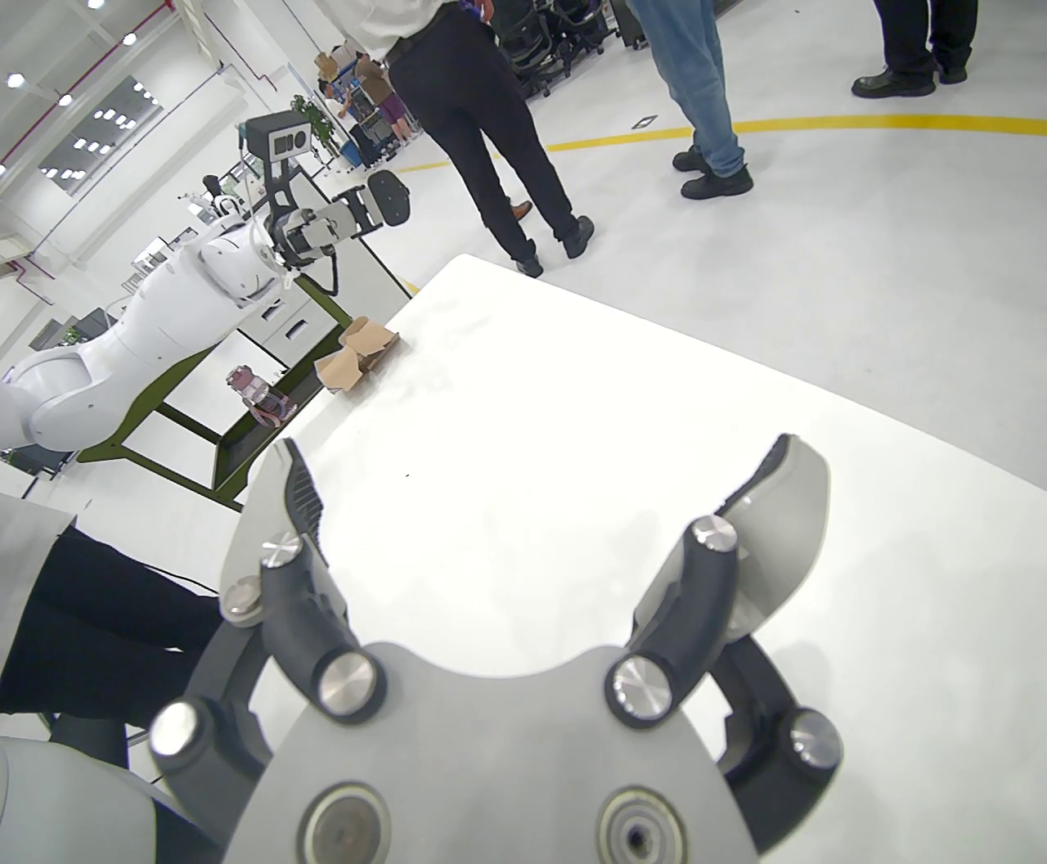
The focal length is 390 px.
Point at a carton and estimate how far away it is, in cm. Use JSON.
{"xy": [365, 340], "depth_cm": 65.6}
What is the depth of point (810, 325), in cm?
97.3
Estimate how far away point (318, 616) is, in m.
0.067
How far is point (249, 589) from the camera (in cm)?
7.4
